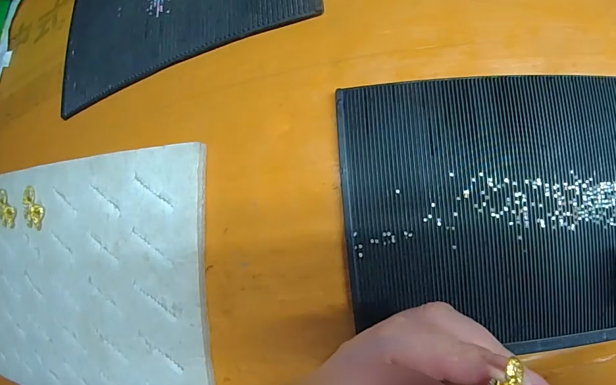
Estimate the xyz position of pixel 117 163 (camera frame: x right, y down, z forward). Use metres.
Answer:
(-0.117, -0.020, 0.226)

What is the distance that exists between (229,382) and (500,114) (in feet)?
0.661

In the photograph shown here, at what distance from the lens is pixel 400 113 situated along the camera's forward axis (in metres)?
0.191

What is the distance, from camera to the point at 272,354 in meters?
0.201

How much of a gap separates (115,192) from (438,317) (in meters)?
0.194

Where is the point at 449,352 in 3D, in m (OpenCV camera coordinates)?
(0.041, 0.048, 0.109)

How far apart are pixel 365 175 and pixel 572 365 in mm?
144

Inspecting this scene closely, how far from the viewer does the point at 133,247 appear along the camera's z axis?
0.716 ft

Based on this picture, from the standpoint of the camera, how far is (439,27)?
0.635 ft

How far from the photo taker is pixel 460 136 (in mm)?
183

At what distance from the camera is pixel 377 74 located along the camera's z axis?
19.9cm

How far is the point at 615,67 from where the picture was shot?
16.5 centimetres

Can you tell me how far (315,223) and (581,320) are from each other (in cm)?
14.2

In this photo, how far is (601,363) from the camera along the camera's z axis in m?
0.154

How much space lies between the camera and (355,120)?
0.196 meters

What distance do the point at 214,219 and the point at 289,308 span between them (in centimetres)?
6.2

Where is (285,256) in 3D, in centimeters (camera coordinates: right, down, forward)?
(-1.2, 3.2, 20.4)
